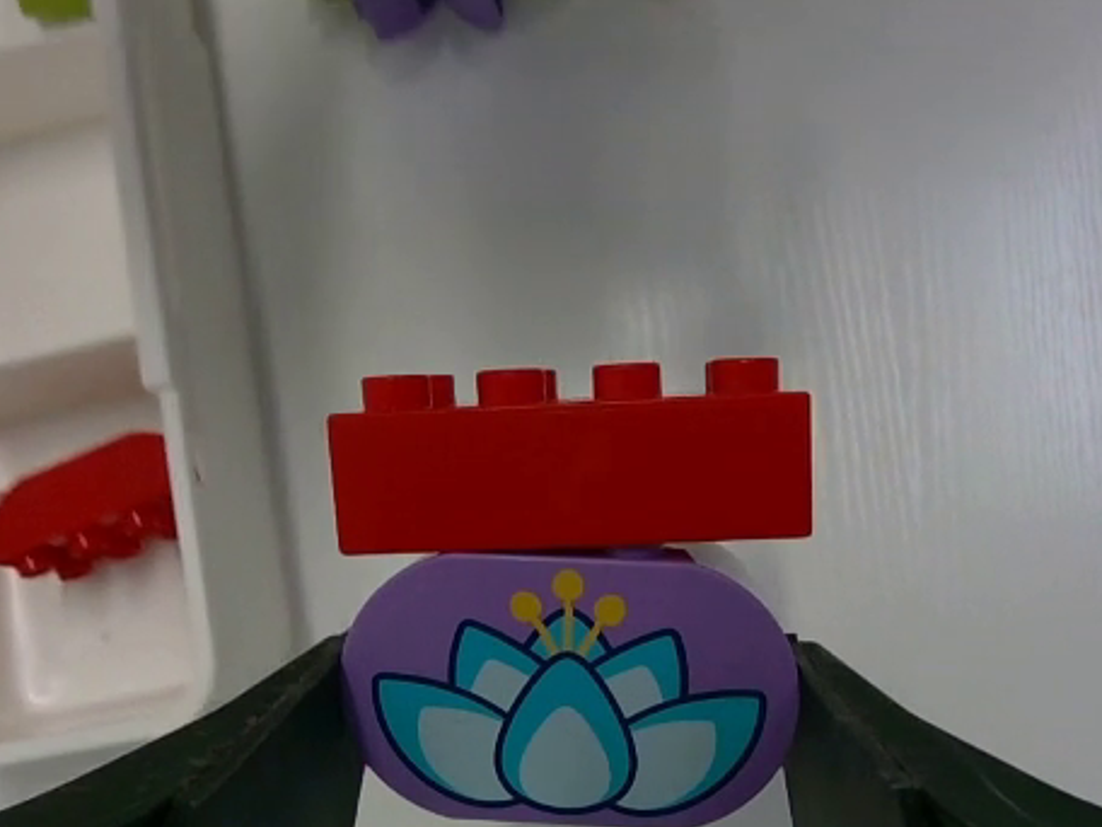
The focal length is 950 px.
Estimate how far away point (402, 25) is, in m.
0.28
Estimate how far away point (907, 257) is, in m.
0.26
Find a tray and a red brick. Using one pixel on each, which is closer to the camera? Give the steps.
Tray: pixel (167, 259), depth ~ 23.1 cm
Red brick: pixel (569, 472), depth ~ 12.2 cm
Compare the depths: 12.2 < 23.1
Answer: red brick
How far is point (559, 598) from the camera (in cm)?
12.4
